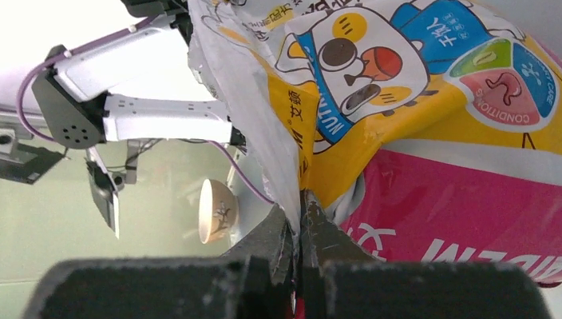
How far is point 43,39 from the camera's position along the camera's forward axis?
74.7 cm

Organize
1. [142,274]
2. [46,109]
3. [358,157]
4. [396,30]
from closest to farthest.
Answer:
[142,274] < [358,157] < [396,30] < [46,109]

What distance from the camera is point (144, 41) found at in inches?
17.85

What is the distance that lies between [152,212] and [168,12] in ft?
3.883

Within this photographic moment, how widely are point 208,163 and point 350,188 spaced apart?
54.79 inches

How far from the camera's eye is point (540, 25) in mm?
270

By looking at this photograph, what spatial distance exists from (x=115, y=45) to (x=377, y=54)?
1.304 ft

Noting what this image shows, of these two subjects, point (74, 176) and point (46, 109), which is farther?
point (74, 176)

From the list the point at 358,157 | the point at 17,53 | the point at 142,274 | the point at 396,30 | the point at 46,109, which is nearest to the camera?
the point at 142,274

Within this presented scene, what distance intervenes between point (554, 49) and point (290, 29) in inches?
8.81

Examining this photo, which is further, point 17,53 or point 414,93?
point 17,53

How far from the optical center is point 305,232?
0.094m

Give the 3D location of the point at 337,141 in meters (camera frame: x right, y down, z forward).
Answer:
(0.025, -0.008, 0.150)

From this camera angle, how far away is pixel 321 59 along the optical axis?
7.03 inches

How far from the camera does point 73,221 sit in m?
1.357

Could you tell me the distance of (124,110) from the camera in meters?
0.540

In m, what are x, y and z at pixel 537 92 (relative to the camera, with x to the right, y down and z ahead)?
(0.124, -0.032, 0.157)

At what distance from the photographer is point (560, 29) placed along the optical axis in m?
0.257

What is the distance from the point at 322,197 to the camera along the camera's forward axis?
139 millimetres

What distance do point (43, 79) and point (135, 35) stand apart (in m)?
0.128

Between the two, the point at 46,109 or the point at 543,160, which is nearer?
the point at 543,160

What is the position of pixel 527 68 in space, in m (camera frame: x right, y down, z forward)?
(0.120, -0.044, 0.158)
